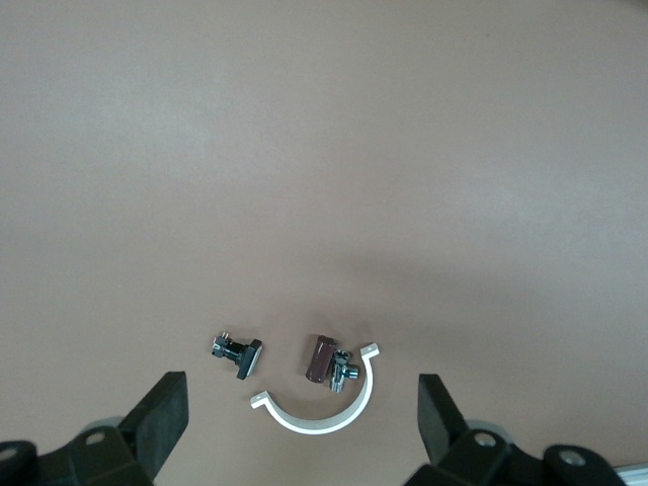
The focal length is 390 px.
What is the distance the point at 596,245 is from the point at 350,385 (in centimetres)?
42.5

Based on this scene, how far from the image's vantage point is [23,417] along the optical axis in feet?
1.83

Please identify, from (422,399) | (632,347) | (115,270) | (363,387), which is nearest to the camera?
(422,399)

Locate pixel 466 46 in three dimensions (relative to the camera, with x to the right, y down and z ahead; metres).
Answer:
(0.189, -0.274, 0.530)

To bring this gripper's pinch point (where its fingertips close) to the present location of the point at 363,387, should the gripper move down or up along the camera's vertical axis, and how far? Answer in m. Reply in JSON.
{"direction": "down", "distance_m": 0.143}

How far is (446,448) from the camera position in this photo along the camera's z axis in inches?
4.60

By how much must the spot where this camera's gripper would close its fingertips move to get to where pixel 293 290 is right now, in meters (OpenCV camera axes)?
(-0.038, -0.001, 0.396)

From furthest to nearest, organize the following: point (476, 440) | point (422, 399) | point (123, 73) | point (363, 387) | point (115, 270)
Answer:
point (363, 387) > point (115, 270) > point (123, 73) > point (422, 399) > point (476, 440)

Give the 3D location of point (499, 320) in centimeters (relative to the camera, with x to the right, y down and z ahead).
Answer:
(26.0, 11.0, 59.0)

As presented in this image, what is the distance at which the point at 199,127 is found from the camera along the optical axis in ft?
1.70

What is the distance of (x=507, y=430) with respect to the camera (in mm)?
618

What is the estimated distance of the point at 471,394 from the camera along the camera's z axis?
0.60 meters

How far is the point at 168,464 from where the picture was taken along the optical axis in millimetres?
583

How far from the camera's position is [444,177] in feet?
1.81

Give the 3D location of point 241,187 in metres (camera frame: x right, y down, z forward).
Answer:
(-0.117, -0.081, 0.535)

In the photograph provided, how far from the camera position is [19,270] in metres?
0.53

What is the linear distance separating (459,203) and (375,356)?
256 millimetres

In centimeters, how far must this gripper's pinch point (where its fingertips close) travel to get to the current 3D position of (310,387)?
44.3

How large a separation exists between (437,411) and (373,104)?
18.82 inches

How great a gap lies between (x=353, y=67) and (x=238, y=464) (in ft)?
1.97

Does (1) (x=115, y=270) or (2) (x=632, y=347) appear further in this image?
(2) (x=632, y=347)

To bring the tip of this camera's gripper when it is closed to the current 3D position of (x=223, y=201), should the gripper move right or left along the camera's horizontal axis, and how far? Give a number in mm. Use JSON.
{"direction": "left", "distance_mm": 131}

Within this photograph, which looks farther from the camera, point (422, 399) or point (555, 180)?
point (555, 180)

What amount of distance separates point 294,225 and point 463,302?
27.4 centimetres

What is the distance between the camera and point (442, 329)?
58.5 cm

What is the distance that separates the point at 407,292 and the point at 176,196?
13.79 inches
